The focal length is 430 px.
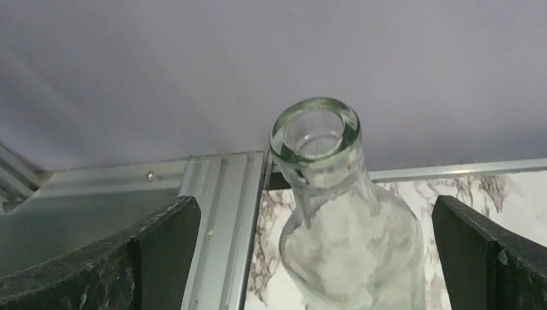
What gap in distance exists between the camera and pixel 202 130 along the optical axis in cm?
46.8

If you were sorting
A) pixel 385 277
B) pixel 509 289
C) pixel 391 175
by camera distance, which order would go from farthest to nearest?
pixel 391 175 > pixel 385 277 > pixel 509 289

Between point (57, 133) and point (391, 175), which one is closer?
point (391, 175)

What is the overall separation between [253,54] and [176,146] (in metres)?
0.170

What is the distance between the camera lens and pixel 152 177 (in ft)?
1.667

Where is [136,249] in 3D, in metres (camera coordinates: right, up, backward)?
(-0.032, -0.022, -0.107)

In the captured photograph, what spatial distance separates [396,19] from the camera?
32.4 cm

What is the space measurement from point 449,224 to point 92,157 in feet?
1.594

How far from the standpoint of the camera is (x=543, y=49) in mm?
322

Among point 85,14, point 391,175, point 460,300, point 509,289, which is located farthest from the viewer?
point 391,175

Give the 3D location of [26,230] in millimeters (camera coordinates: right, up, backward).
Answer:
(-274, -85, -524)

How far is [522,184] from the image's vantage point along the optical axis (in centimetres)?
37.1

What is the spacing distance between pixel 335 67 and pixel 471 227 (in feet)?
0.928

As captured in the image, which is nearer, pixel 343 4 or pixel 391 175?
pixel 343 4

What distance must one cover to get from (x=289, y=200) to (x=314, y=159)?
0.310 metres

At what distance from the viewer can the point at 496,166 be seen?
1.324ft

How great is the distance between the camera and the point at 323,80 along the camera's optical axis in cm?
38.5

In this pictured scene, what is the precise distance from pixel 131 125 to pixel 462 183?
0.342 metres

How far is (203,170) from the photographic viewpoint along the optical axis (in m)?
0.495

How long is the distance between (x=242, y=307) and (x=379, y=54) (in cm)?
24.9

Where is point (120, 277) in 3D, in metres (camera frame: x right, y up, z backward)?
(-0.033, -0.027, -0.100)

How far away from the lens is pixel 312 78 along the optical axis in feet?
1.265

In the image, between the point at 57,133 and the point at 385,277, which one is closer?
the point at 385,277
